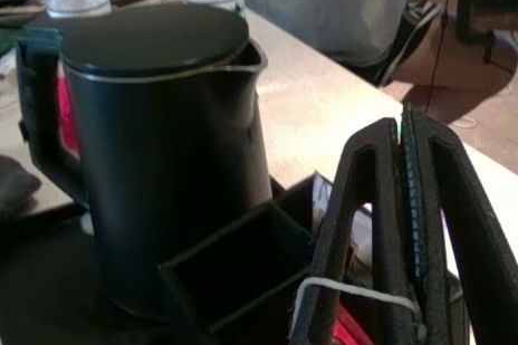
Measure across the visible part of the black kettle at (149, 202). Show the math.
Actual size ~ 21.2 cm
Opposite edges: (138, 7), (157, 319)
Size in pixels = sqrt((157 - 138)**2 + (319 - 7)**2) = 313 px
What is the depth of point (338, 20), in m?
1.279
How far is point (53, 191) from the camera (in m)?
0.657
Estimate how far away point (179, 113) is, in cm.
42.6
